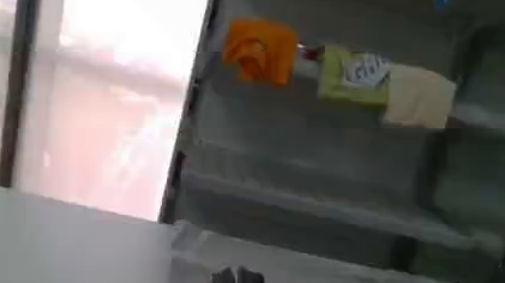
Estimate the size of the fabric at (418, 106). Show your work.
Physical size ≈ 15.3 cm
Endpoints: (415, 126), (424, 70)
Size in the image = √((424 - 415)² + (126 - 70)²) = 57 px
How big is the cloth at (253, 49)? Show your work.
Physical size ≈ 18.1 cm
Endpoints: (225, 45), (294, 57)
Size in the image = √((294 - 225)² + (57 - 45)²) = 70 px
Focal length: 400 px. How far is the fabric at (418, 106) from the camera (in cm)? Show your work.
Distance = focal length · physical size / size in the image = 400 · 15.3 / 57 = 107.4 cm
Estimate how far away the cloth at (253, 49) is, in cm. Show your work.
Distance = focal length · physical size / size in the image = 400 · 18.1 / 70 = 103.4 cm
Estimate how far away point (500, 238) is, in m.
1.122
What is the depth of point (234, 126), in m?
1.429
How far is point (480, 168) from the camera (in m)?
1.448
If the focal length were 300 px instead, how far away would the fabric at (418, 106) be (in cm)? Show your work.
Distance = focal length · physical size / size in the image = 300 · 15.3 / 57 = 80.5 cm
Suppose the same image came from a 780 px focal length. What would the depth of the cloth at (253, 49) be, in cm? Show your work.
Distance = focal length · physical size / size in the image = 780 · 18.1 / 70 = 201.7 cm
